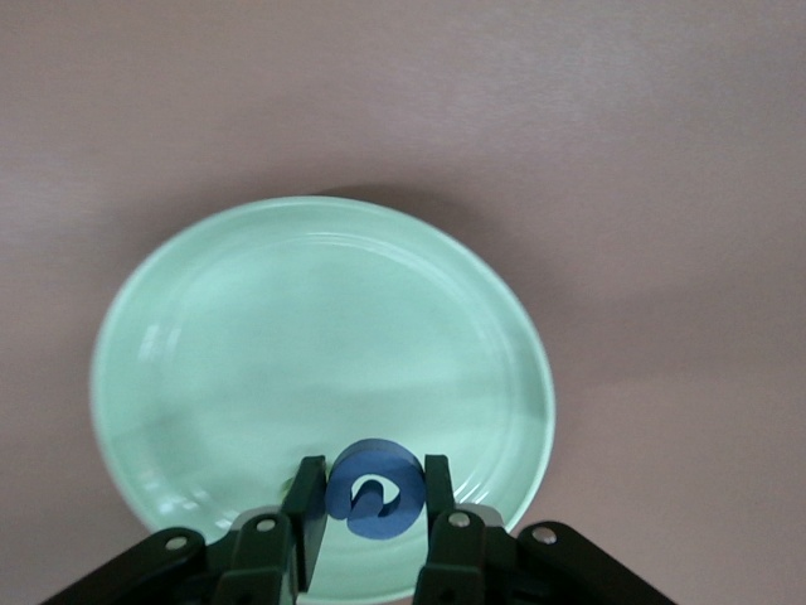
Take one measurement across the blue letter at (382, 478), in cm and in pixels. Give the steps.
True size ≈ 3.0 cm
Edge pixels: (355, 534), (399, 444)
Apparent size = sqrt((399 - 355)^2 + (534 - 444)^2) = 100 px
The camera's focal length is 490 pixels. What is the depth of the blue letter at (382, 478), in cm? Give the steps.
Distance from the camera = focal length * true size / apparent size = 490 * 3.0 / 100 = 14.7 cm
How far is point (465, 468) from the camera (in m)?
0.236
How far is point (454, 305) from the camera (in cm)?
21.4
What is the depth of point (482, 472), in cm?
23.3
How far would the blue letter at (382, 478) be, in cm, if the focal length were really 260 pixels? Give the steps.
Distance from the camera = focal length * true size / apparent size = 260 * 3.0 / 100 = 7.8 cm
